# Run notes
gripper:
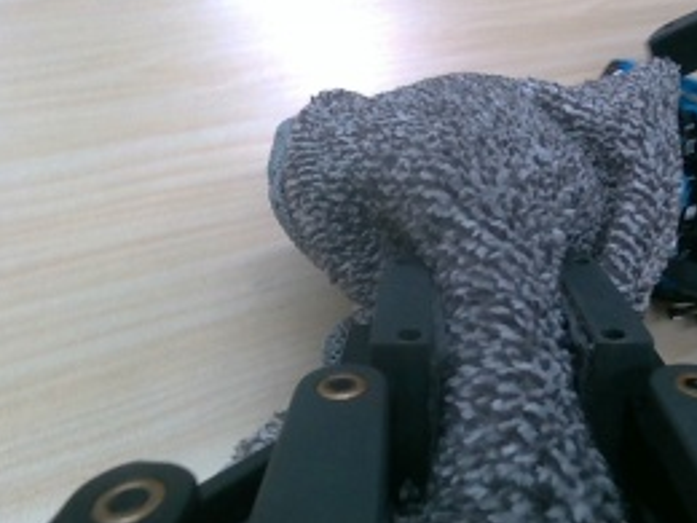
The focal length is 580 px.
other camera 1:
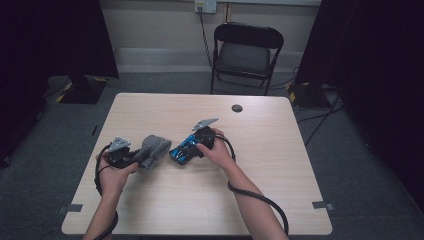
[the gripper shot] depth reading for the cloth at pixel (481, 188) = 3.8 in
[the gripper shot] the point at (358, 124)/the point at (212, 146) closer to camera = The point at (358, 124)
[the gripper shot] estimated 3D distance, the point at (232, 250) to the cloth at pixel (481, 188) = 4.7 in
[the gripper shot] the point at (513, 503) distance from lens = 2.6 in
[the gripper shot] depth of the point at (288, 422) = 2.6 in
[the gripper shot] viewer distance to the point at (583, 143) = 5.0 in
